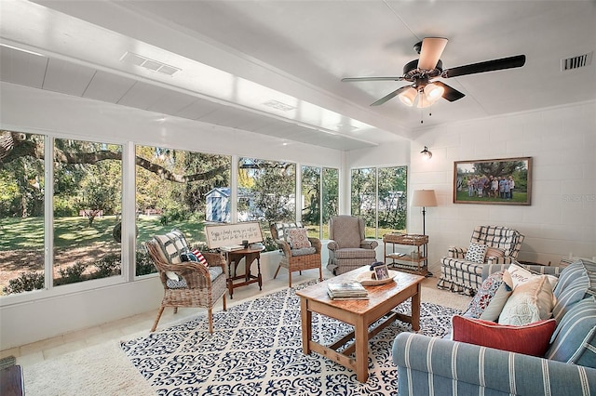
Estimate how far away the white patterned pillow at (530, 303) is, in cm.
154.8
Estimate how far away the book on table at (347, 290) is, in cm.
238.3
